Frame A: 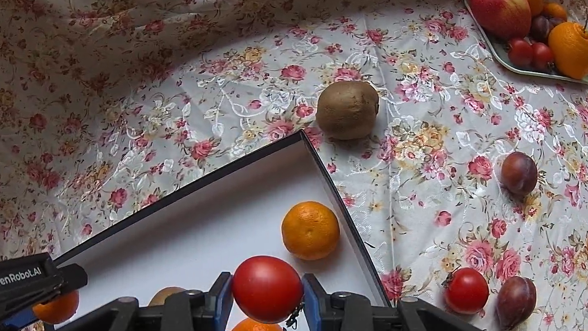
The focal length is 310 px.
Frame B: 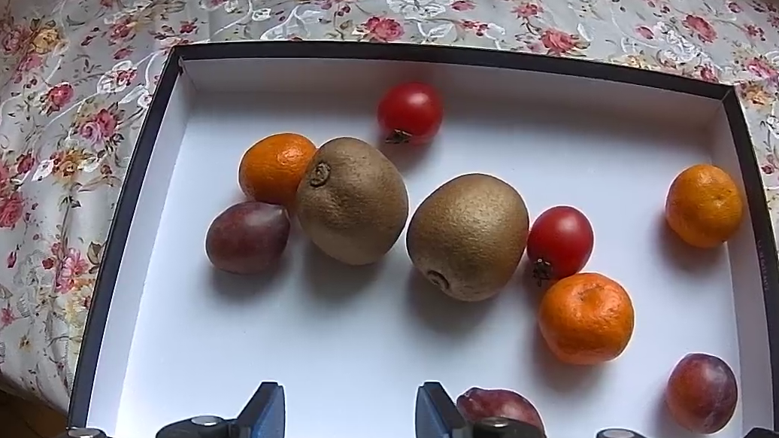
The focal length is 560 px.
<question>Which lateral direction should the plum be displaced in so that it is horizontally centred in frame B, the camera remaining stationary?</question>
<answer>right</answer>
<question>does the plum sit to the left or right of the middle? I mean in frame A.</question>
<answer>right</answer>
